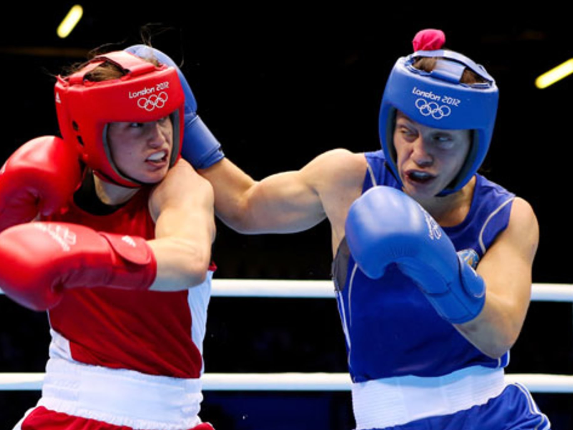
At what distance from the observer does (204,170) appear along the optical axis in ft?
14.9

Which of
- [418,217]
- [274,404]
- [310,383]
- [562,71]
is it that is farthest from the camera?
[562,71]

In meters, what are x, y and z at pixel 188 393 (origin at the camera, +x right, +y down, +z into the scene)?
(-0.20, 0.37, 3.94)

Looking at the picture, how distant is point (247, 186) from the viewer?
4.63 m

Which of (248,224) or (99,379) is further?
(248,224)

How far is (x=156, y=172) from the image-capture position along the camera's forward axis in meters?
3.87

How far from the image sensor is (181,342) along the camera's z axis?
3935mm

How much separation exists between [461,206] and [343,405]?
7.90 metres

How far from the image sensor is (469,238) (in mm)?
4213

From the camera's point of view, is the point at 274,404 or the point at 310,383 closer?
the point at 310,383

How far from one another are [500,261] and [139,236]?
81cm

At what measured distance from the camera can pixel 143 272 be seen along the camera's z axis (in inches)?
125

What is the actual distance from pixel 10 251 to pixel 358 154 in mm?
1559

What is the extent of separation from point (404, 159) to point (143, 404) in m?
0.79

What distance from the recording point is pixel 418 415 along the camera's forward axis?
13.0 ft

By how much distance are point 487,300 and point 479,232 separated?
1.32 feet

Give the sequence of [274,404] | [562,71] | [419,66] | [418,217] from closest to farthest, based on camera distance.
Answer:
[418,217]
[419,66]
[274,404]
[562,71]

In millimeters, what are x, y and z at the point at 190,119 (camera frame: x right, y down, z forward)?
(-227, -225, 4474)

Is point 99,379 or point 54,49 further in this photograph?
point 54,49

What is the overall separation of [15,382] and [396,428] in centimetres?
152

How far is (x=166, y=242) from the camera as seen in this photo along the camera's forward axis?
339 cm

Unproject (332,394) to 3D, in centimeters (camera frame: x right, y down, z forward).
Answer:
(29, 115, 1217)

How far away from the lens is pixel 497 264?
4116 millimetres
